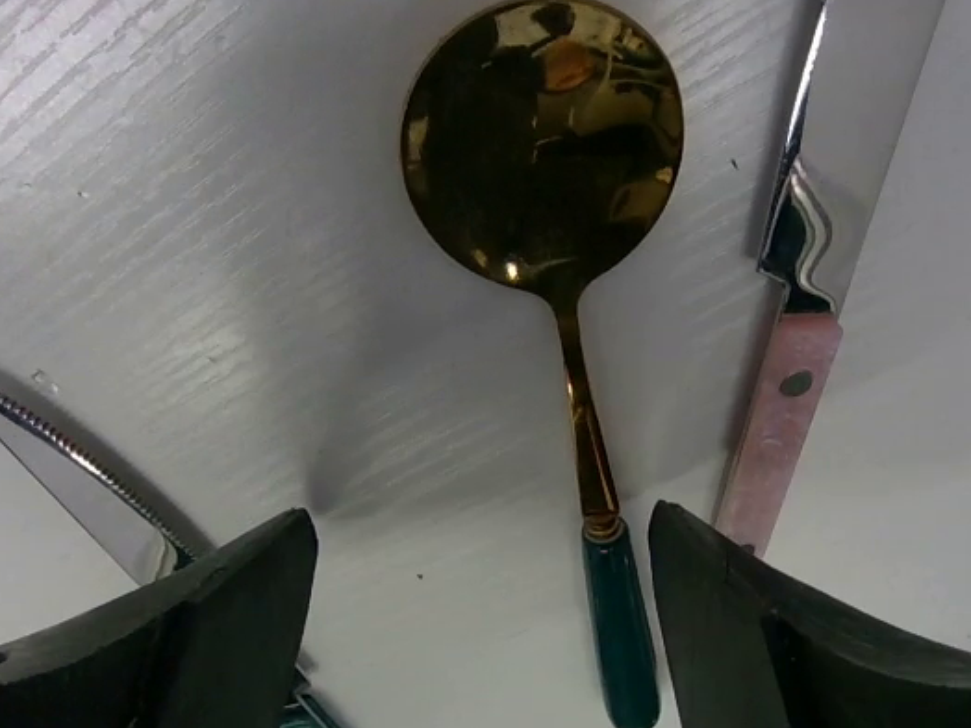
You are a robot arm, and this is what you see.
<question>Can you confirm the jaws are lined up with the silver knife seen at 877,21 to within 4cm? (yes/no)</question>
<answer>No.</answer>
<question>Is it a move to the right to line the TCP up with the teal-handled knife seen at 143,545? (yes/no)</question>
<answer>No.</answer>
<question>distance from camera to the dark green handle? Reply in plain English.</question>
<answer>Roughly 16.7cm from the viewpoint.</answer>
<question>Teleop check — nudging the hand 4cm forward, would it still be short of the silver knife seen at 877,21? (yes/no)</question>
<answer>No.</answer>
<question>Estimate depth: the teal-handled knife seen at 143,545. Reply in plain English.</question>
<answer>The teal-handled knife seen at 143,545 sits about 15.4cm away.</answer>
<question>My fingers vs the dark green handle: how far apart, left to right? Reply in plain English.</question>
<answer>Maybe 2.9cm to the right.</answer>
